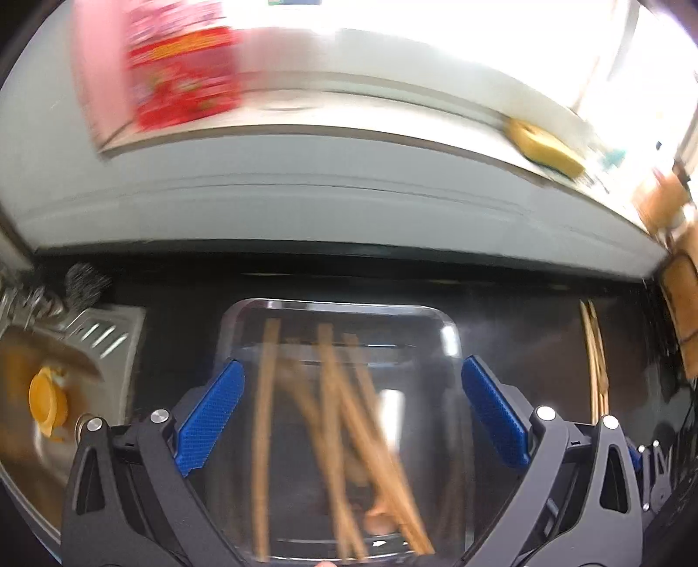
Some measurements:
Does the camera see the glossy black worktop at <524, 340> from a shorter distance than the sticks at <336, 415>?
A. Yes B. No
B.
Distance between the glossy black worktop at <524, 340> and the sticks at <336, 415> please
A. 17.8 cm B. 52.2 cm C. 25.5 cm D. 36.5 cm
C.
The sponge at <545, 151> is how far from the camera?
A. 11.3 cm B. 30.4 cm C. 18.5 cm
C.
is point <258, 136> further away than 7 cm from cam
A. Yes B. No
A.
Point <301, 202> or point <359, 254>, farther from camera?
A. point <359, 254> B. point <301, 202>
A.
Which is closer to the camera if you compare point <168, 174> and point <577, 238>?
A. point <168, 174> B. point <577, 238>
A.
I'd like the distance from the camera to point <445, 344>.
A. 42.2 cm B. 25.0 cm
B.
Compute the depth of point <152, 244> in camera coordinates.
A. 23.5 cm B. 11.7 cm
A.
